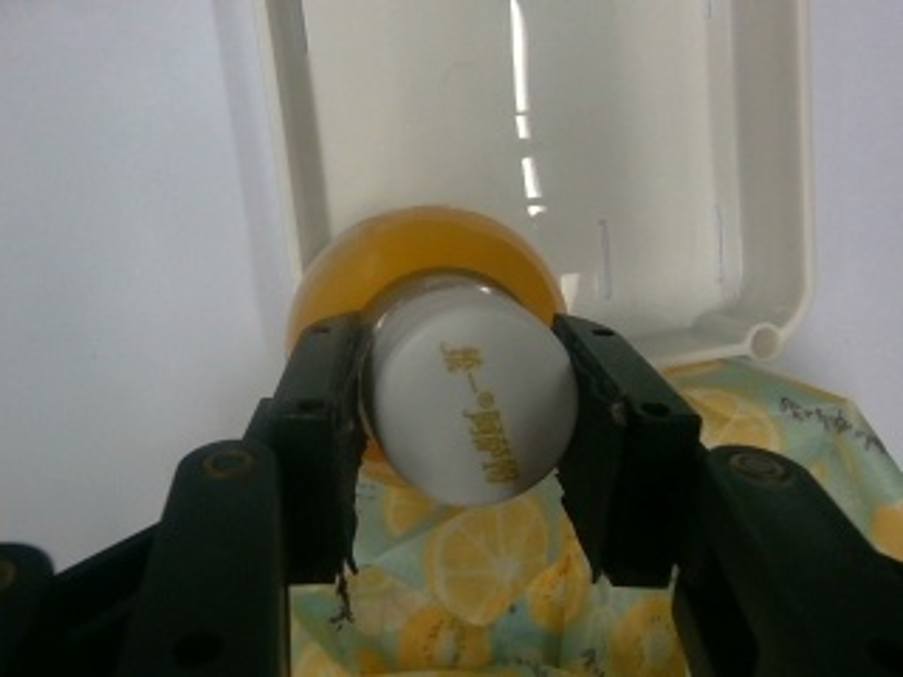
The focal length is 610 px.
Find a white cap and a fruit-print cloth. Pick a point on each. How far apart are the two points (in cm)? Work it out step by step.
White cap: pixel (472, 393), depth ≈ 8.9 cm
Fruit-print cloth: pixel (475, 599), depth ≈ 18.9 cm
Offset across the image ≈ 7.4 cm
Depth offset = 18.9 - 8.9 = 10.0 cm
Distance = √(offset across the image² + depth offset²) = √(7.4² + 10.0²) = 12.4 cm
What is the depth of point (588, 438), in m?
0.088
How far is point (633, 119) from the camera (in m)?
0.262
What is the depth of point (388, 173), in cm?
25.3
